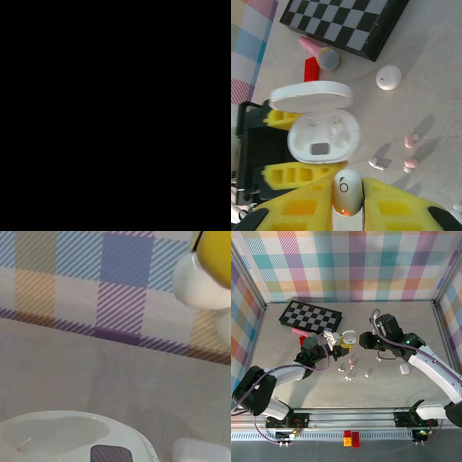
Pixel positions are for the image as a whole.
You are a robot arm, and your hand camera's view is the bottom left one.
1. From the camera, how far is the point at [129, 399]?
Around 0.528 m
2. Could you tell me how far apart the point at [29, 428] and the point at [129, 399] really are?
Around 0.444 m
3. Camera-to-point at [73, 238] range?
Around 0.717 m
